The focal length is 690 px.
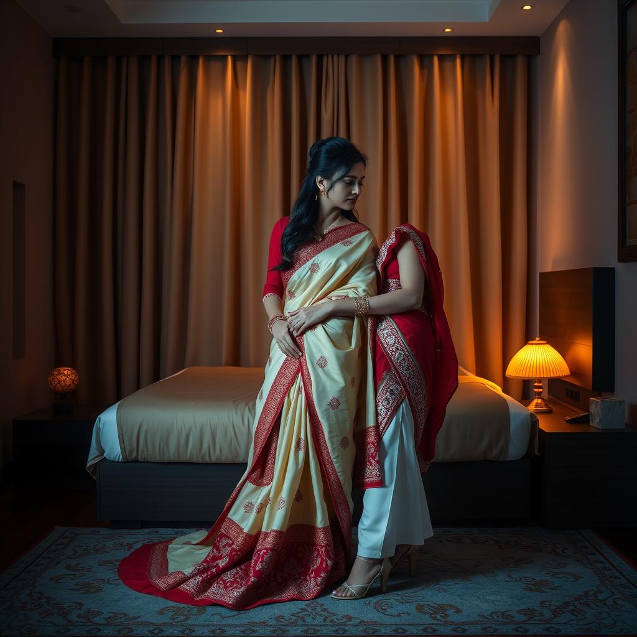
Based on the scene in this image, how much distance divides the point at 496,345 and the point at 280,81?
2129 mm

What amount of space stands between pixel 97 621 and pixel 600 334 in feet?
7.89

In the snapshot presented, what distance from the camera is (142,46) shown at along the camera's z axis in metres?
4.28

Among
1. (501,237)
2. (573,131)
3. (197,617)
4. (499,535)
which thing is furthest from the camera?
(501,237)

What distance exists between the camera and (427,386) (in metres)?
2.24

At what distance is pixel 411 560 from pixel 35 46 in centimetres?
355

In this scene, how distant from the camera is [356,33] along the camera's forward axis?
4.21 m

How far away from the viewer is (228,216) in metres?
4.33

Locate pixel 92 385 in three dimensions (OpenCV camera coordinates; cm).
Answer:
(-145, 43, 444)

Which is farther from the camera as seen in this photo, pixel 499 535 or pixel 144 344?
pixel 144 344

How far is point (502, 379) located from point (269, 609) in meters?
2.64

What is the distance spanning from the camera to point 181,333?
14.5 feet

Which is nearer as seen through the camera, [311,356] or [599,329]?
[311,356]

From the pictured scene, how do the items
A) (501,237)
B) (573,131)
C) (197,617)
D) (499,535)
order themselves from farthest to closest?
(501,237) > (573,131) > (499,535) > (197,617)

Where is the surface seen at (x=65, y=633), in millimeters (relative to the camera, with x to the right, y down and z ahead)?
(-720, 895, 1955)

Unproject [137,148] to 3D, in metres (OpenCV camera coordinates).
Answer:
(-1.14, -1.07, 4.33)

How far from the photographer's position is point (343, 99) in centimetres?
430

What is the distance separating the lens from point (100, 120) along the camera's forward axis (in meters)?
4.38

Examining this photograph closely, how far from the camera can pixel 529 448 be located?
2.86 meters

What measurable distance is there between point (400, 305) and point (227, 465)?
110 centimetres

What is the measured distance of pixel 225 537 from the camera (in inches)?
88.9

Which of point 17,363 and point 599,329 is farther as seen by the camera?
point 17,363

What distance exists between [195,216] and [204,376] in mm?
1127
